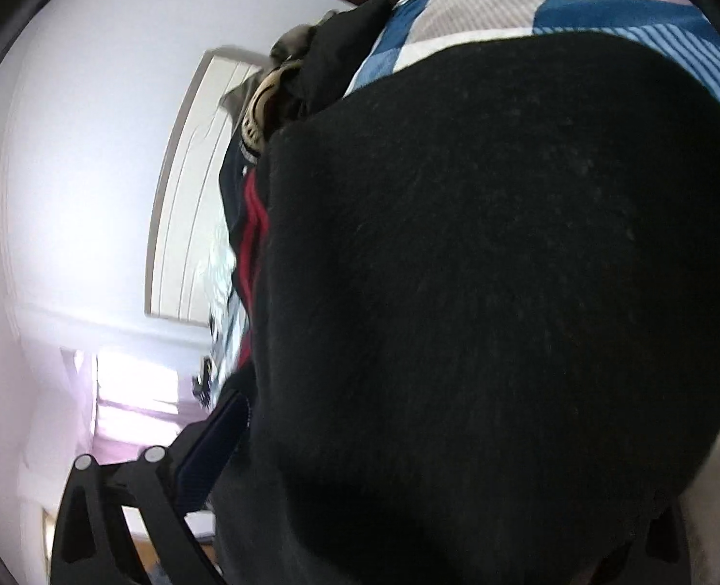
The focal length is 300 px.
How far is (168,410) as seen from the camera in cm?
363.3

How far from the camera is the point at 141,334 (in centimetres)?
190.2

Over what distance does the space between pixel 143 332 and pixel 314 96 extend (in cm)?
230.3

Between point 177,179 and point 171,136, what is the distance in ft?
0.902

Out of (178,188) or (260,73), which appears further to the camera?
(178,188)

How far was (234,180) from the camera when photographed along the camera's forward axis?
0.536 metres

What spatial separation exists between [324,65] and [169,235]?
1639 millimetres

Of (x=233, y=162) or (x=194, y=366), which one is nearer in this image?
(x=233, y=162)

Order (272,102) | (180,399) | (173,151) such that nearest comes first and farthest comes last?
1. (272,102)
2. (173,151)
3. (180,399)

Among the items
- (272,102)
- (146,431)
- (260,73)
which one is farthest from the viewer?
(146,431)

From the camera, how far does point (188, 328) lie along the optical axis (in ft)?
6.559

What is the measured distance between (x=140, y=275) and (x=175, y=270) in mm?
314

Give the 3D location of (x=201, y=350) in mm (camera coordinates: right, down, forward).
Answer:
(-1299, 458, 2148)

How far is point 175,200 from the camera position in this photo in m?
1.487

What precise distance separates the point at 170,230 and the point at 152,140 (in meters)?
0.598

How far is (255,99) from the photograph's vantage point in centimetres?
44.2

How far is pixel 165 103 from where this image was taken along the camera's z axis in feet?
3.835

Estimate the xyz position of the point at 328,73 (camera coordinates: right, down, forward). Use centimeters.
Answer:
(-5.8, -37.8, 40.9)

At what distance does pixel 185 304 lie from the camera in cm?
186.7

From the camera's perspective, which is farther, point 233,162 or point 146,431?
point 146,431

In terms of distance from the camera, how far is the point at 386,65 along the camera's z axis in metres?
0.260

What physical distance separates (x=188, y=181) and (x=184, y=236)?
351 millimetres

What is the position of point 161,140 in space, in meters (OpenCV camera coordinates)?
(-1.163, -0.905, 1.282)
